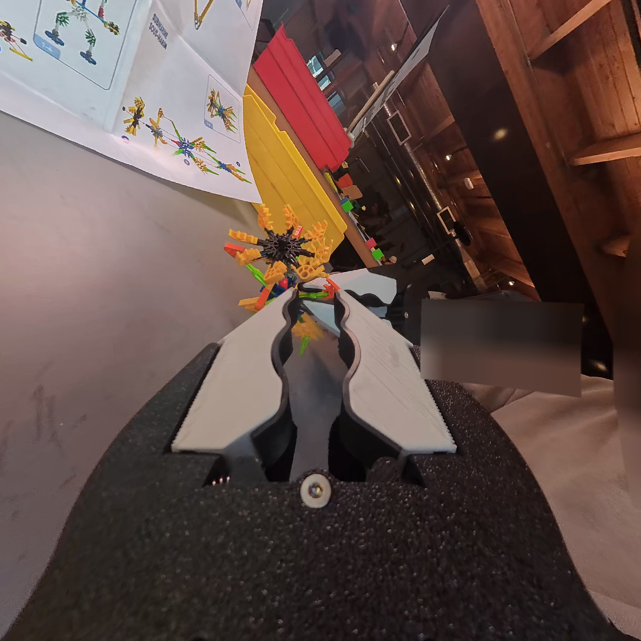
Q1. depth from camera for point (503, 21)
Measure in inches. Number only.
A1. 110.3

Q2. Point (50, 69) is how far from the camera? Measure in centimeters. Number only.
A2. 19.2

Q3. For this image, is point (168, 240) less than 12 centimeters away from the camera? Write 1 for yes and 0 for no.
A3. 0

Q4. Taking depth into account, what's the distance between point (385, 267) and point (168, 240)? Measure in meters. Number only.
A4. 0.188

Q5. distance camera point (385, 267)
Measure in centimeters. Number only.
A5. 23.8

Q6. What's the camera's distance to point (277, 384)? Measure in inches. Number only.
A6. 3.1

